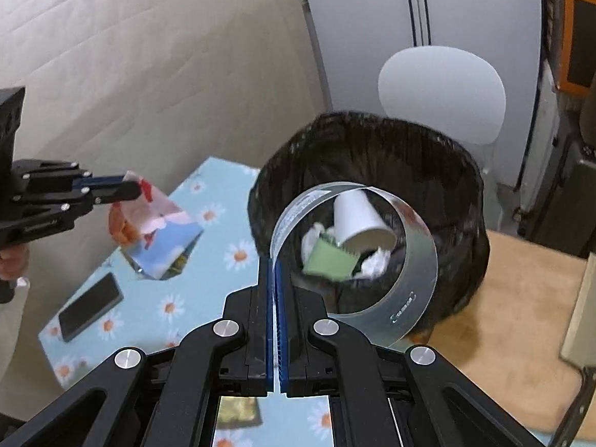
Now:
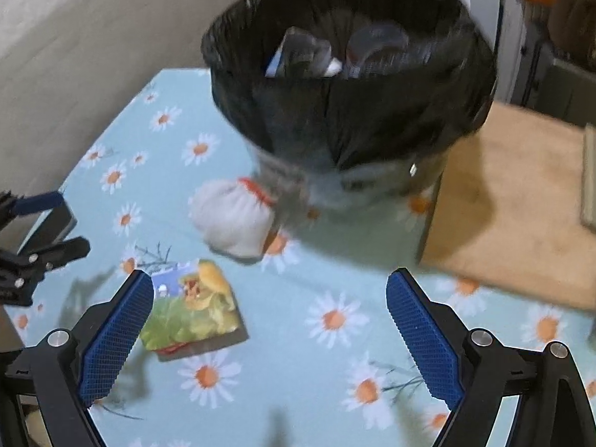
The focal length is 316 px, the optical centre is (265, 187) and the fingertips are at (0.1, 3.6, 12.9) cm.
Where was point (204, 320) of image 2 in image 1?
[230, 409]
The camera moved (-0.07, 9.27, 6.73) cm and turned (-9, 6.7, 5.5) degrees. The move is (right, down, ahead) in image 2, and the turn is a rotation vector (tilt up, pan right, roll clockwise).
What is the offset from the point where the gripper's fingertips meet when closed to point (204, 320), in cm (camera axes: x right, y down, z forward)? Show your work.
In image 1: (230, 409)
Lens distortion: too large to triangulate
Depth ≈ 26.5 cm
Right of the camera ≈ -5.5 cm
Down from the camera ≈ 12.1 cm
Offset = (right, down, depth) - fingertips = (-5.5, 12.1, 26.5) - (0.1, 3.6, 12.9) = (-5.6, 8.5, 13.6) cm
Between the fingers? no
